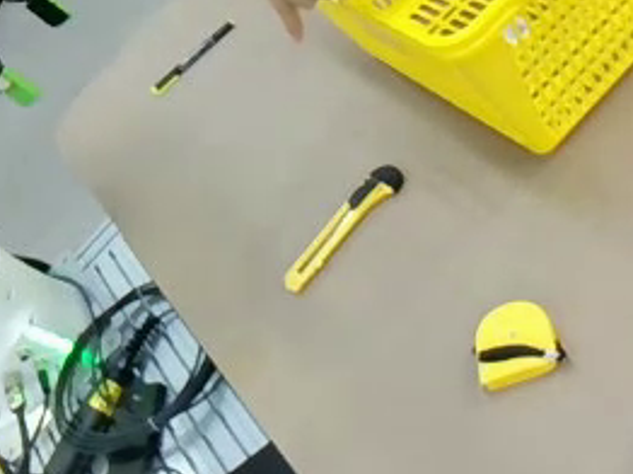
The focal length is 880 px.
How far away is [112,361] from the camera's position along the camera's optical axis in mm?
1078

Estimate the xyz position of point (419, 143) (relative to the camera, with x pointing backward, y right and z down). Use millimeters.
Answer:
(-804, 94, -86)

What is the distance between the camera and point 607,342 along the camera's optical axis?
60.3 centimetres

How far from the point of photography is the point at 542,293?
653 mm

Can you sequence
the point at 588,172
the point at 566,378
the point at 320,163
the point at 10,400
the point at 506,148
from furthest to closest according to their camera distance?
the point at 10,400
the point at 320,163
the point at 506,148
the point at 588,172
the point at 566,378

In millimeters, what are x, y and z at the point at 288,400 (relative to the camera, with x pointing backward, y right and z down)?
(-733, -24, 138)

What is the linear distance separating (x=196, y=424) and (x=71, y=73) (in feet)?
8.332

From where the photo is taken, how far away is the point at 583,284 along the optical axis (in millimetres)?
637

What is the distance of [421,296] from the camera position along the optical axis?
2.342 ft

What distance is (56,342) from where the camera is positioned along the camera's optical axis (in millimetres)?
1102

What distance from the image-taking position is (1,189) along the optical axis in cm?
307.9

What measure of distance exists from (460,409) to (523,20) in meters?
0.289

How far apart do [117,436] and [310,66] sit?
47.6cm

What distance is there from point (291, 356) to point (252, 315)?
7.0 centimetres

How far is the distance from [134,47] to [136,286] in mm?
339

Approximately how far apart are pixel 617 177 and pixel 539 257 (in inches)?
3.55

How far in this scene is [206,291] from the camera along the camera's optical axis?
2.802 feet

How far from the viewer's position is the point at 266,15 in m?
1.048

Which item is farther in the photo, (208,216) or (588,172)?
(208,216)

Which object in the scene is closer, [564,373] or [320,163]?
[564,373]

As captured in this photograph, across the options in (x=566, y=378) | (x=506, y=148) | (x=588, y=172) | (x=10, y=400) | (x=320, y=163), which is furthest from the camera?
(x=10, y=400)

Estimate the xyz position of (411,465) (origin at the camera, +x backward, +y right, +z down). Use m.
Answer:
(-0.638, 0.071, 0.171)

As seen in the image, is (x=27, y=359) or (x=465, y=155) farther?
(x=27, y=359)
